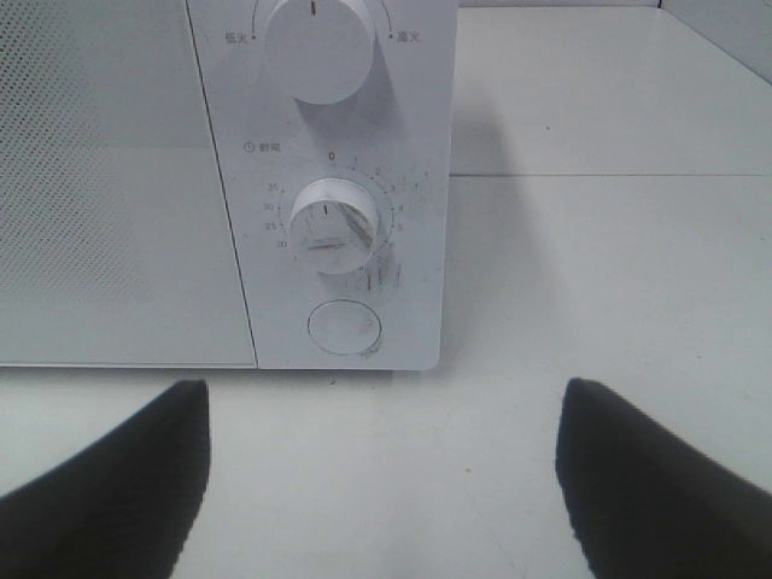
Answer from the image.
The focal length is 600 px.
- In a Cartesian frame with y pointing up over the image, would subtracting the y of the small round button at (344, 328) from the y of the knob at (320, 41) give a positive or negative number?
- positive
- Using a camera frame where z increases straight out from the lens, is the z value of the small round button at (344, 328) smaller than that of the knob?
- no
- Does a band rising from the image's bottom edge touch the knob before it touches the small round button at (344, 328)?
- no
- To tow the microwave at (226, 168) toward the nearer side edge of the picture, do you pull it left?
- yes
